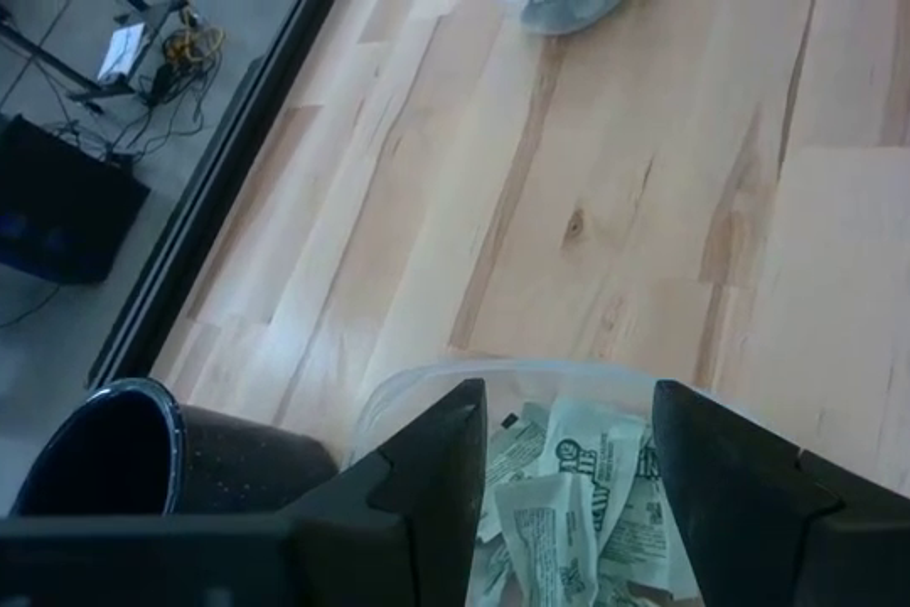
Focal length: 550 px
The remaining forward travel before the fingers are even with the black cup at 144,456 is 10.1 centimetres.
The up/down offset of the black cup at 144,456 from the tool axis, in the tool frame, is 8.4 centimetres down.
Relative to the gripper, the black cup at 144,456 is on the left.
